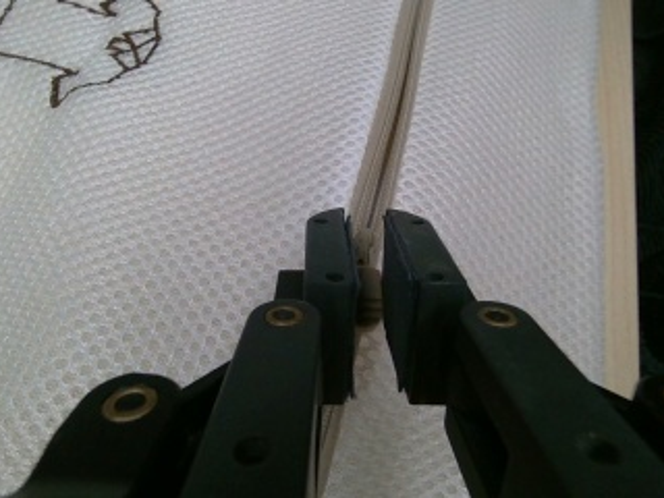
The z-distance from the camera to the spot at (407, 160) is 16.7 centimeters.
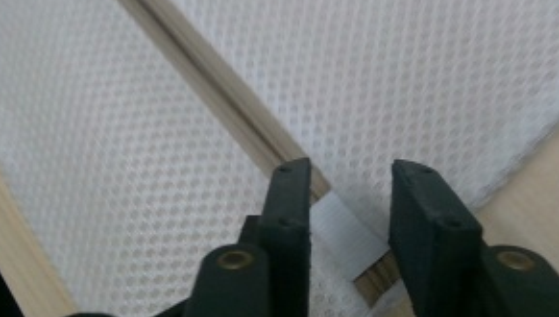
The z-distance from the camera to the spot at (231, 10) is 14.7 centimeters.
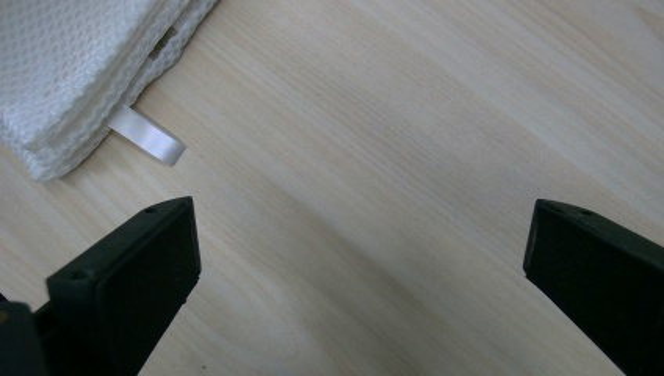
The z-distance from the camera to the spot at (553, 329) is 12.9 centimeters.
